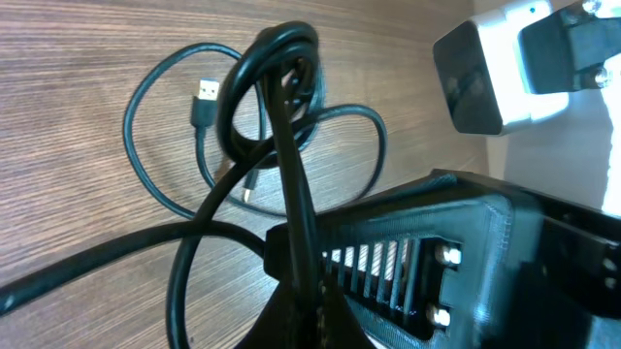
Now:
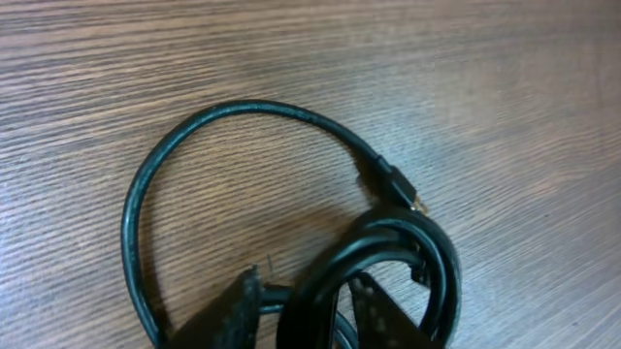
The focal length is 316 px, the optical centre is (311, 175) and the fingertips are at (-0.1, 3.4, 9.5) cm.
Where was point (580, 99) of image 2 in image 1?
[355, 99]
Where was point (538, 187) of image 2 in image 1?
[329, 147]
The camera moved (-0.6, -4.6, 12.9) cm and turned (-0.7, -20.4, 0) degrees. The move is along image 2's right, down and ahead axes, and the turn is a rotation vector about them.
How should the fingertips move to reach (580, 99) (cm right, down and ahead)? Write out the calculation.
Match in image 1: (355, 99)
Lens distortion: small
With the camera's turn undone = (355, 99) rotated by (0.7, 20.4, 0) degrees = (482, 85)
Disparity in x = 482 - 580 = -98 px
Pixels from centre = 482 - 311 = 171 px
Depth = (focal length * move right - pixels from centre * move ahead) / disparity = (316 * (-0.6) - 171 * 12.9) / (-98) = (-189.6 - 2205.9) / (-98) = -2395.5 / (-98) = 24.4 cm
Right of the camera ≈ 21.1 cm
Down from the camera ≈ -6.0 cm
From the fingertips = (right, down, depth) - fingertips = (21.1, -6.0, 24.4) - (-0.1, 3.4, 9.5) = (21.2, -9.4, 14.9) cm
If I closed now, would that point be between the fingertips? no
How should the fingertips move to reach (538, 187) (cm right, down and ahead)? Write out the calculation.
Match in image 1: (329, 147)
Lens distortion: small
With the camera's turn undone = (329, 147) rotated by (0.7, 20.4, 0) degrees = (450, 140)
Disparity in x = 450 - 538 = -88 px
Pixels from centre = 450 - 311 = 139 px
Depth = (focal length * move right - pixels from centre * move ahead) / disparity = (316 * (-0.6) - 139 * 12.9) / (-88) = (-189.6 - 1793.1) / (-88) = -1982.7 / (-88) = 22.5 cm
Right of the camera ≈ 16.4 cm
Down from the camera ≈ 0.9 cm
From the fingertips = (right, down, depth) - fingertips = (16.4, 0.9, 22.5) - (-0.1, 3.4, 9.5) = (16.5, -2.5, 13.0) cm
If I closed now, would that point be between the fingertips? no
